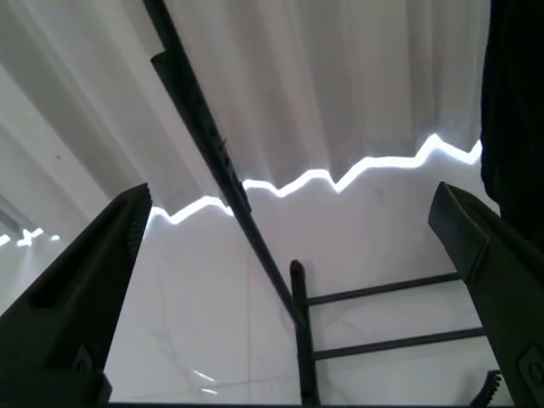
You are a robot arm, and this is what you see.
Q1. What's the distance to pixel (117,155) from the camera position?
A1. roughly 117.3 centimetres

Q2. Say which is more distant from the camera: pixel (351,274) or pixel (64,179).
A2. pixel (64,179)

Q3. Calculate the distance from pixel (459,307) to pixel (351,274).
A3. roughly 26.4 centimetres

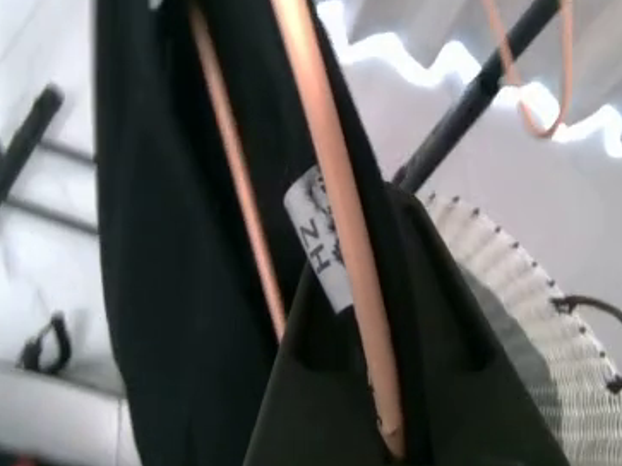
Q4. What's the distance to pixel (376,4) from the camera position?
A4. roughly 124.1 centimetres

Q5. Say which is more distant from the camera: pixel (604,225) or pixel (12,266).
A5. pixel (604,225)

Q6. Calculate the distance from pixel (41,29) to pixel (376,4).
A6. roughly 76.1 centimetres

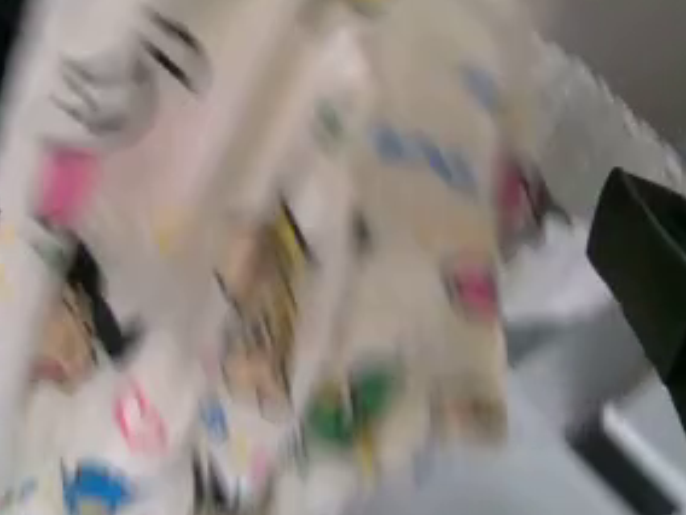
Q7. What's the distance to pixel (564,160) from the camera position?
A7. roughly 95.3 centimetres

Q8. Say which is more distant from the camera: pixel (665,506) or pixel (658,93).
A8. pixel (658,93)

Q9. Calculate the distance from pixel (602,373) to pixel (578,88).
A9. roughly 52.1 centimetres

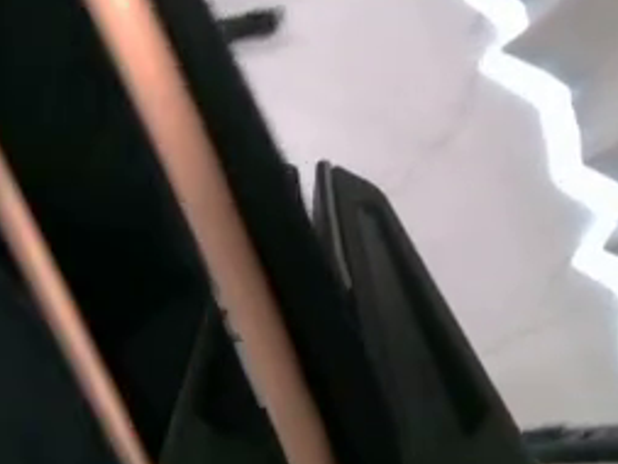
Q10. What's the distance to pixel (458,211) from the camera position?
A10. roughly 137.5 centimetres

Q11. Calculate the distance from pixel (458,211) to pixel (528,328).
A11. roughly 22.6 centimetres

